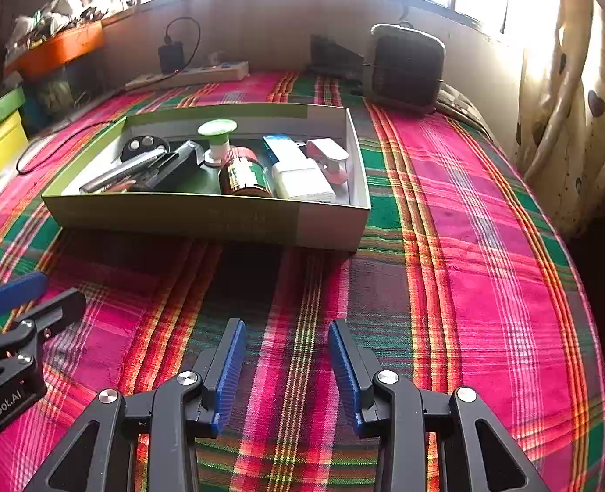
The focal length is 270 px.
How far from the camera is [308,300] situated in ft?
0.459

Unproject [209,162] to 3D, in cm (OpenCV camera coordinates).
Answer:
(-7.8, -7.2, 21.3)

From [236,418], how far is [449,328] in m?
0.120

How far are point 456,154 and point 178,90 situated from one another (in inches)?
18.17

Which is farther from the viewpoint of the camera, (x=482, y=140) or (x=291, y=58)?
(x=291, y=58)

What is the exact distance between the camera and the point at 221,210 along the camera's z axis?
0.462 ft

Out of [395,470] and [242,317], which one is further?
[242,317]

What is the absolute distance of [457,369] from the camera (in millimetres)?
115

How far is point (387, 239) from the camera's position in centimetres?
17.2

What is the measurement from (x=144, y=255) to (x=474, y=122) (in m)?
0.518

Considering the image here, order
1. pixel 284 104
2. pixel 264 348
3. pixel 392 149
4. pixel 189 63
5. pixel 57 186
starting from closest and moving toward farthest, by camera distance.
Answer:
pixel 264 348 → pixel 57 186 → pixel 284 104 → pixel 392 149 → pixel 189 63

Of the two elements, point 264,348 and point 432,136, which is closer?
point 264,348

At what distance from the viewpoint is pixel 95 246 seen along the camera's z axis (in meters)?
0.153

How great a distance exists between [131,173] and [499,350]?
0.285 meters

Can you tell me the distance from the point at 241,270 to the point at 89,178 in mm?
189

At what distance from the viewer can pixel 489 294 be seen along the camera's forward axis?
5.79 inches

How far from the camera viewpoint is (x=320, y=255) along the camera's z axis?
15.9 cm

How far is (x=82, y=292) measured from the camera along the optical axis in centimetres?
12.8

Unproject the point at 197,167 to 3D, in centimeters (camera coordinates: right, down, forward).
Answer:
(-8.6, -6.6, 20.5)

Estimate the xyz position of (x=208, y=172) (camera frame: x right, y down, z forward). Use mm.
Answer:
(-76, -61, 207)

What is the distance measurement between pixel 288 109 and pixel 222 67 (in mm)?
294

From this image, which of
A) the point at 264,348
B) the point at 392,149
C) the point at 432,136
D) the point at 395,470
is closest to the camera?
the point at 395,470

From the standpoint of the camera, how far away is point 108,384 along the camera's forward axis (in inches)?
3.80
